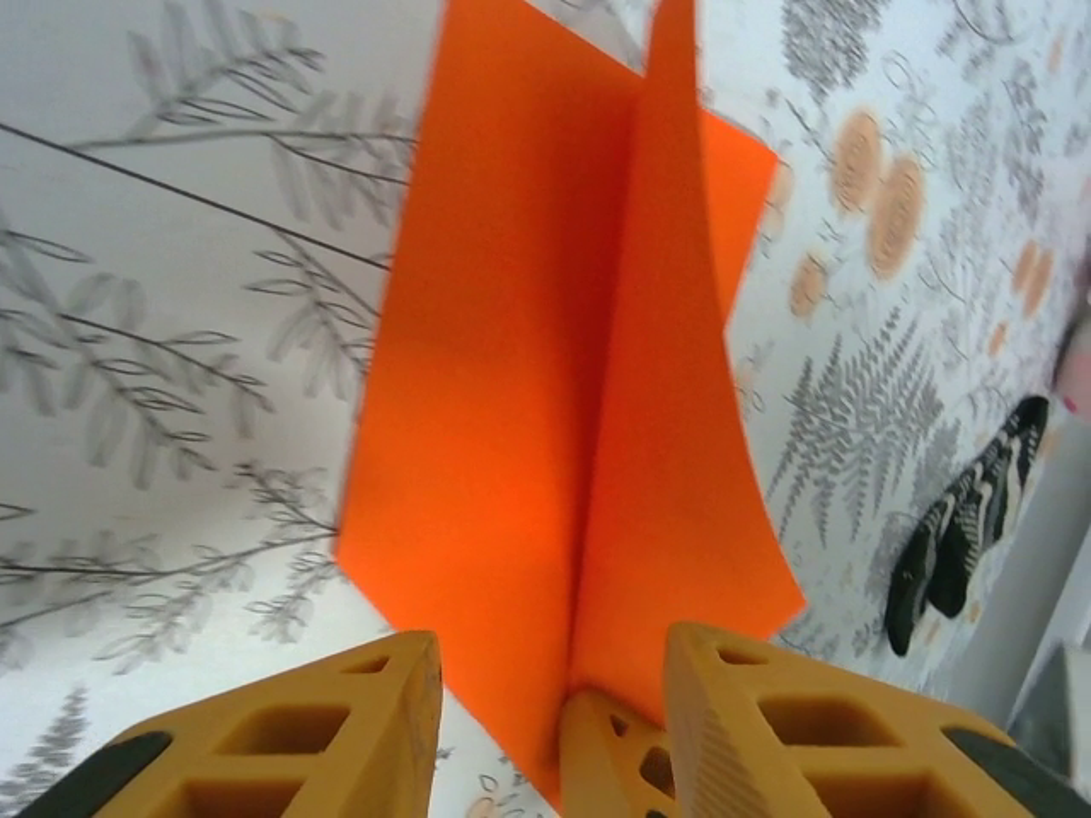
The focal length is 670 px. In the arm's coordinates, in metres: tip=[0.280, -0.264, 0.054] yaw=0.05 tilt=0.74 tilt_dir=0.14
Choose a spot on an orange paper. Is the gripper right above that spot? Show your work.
Orange paper: at (554, 503)
Spot straight below the gripper: (390, 536)
Offset right in the picture ~ 0.040 m
Offset up in the picture ~ -0.008 m (as if seen from straight overhead; perspective puts the point's pixel above the landing spot)
Picture right, in the arm's axes = (cos(yaw), sin(yaw)) = (cos(0.05), sin(0.05)) = (0.999, 0.050)
Picture up, in the arm's axes = (-sin(yaw), cos(yaw)) = (-0.050, 0.999)
Move = offset right * picture right + offset up * picture up = 0.040 * (0.999, 0.050) + (-0.008) * (-0.050, 0.999) = (0.040, -0.006) m
New position = tip + move = (0.280, -0.264) + (0.040, -0.006) = (0.320, -0.270) m
Length of the move = sqrt(0.040**2 + (-0.006)**2) = 0.040 m
Lined up (within 0.02 m)? 0.040 >= 0.02, so no
